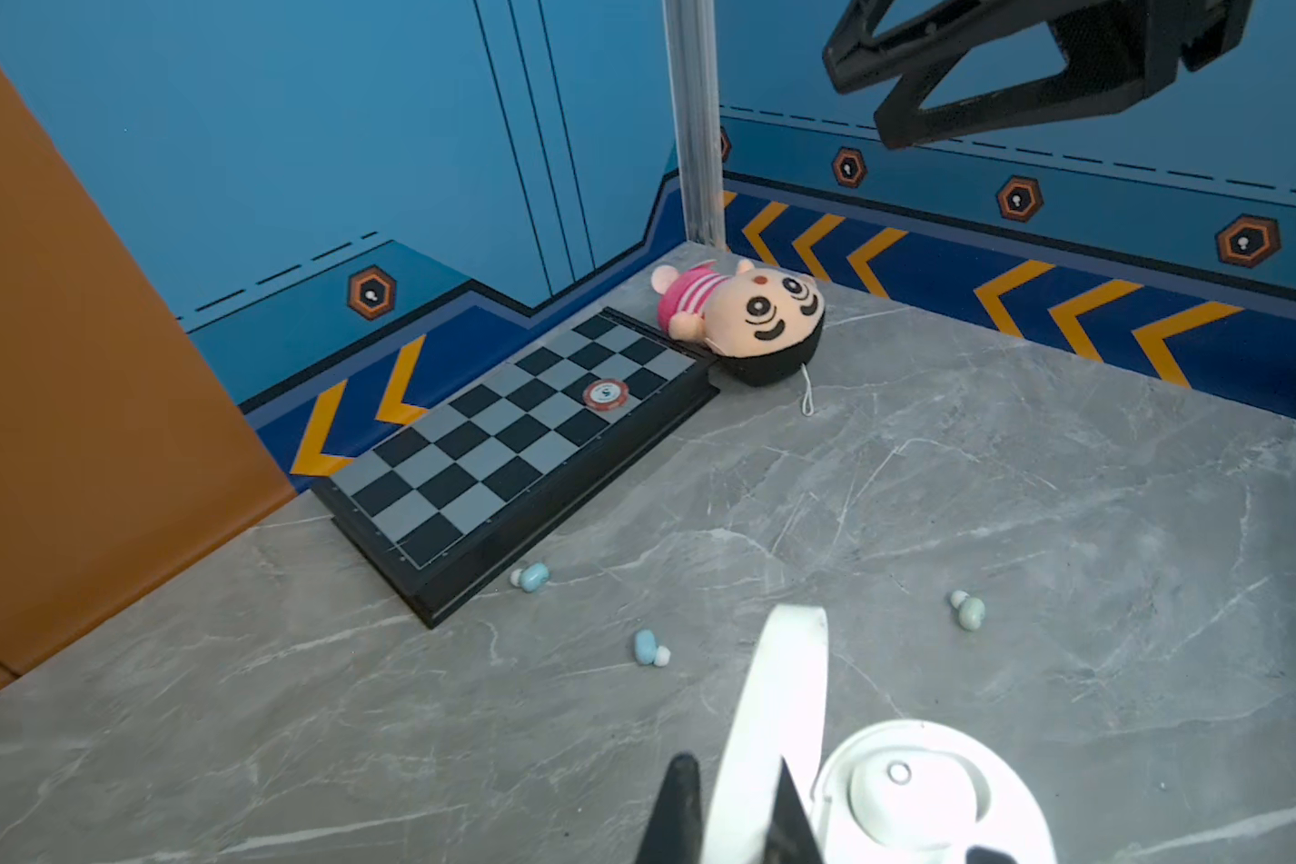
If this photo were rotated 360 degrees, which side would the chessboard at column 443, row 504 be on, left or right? left
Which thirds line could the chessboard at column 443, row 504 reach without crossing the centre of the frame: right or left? left
